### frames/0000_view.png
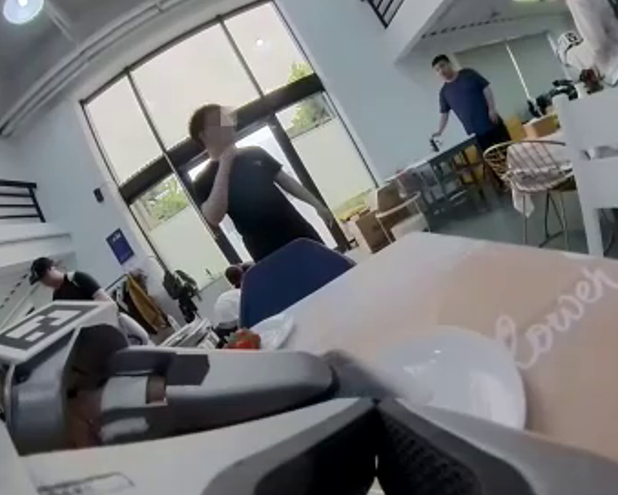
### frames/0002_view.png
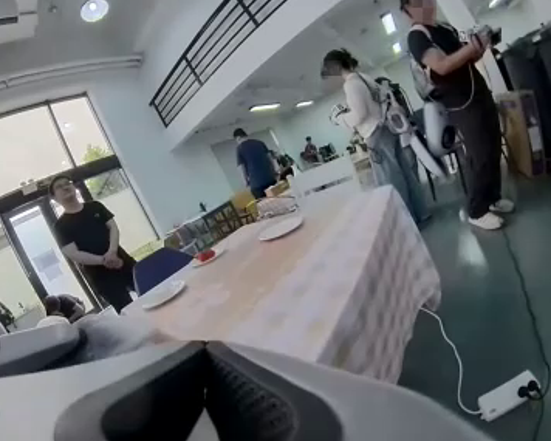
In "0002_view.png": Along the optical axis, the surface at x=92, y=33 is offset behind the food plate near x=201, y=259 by 225 centimetres.
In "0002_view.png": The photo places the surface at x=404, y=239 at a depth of 65 centimetres.
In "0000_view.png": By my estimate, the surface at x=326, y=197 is 415 centimetres from the camera.
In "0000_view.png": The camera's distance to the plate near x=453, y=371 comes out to 15 centimetres.
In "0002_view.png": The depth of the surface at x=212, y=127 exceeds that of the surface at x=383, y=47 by 119 centimetres.
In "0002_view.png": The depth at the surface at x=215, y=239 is 395 centimetres.
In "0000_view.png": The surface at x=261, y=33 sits 384 centimetres from the camera.
